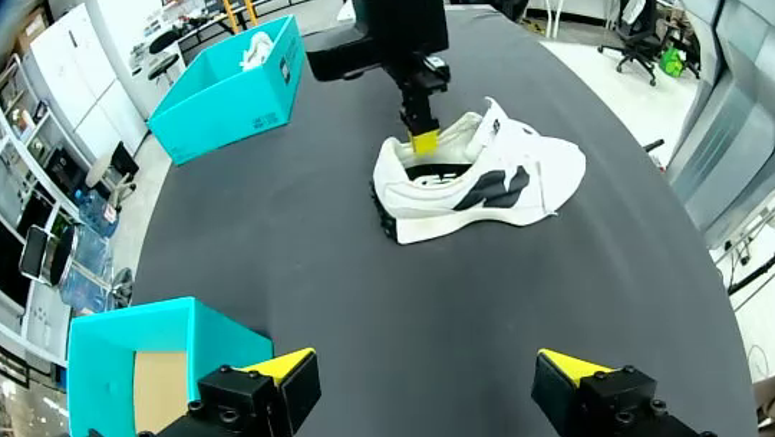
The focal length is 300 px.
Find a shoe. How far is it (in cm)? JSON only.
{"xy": [492, 168], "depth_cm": 32.1}
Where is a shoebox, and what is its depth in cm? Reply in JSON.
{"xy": [218, 104], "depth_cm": 42.1}
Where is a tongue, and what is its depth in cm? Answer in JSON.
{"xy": [495, 118], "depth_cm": 30.6}
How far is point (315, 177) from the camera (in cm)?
43.4
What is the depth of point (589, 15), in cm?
264.0
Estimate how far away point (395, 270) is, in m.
0.351
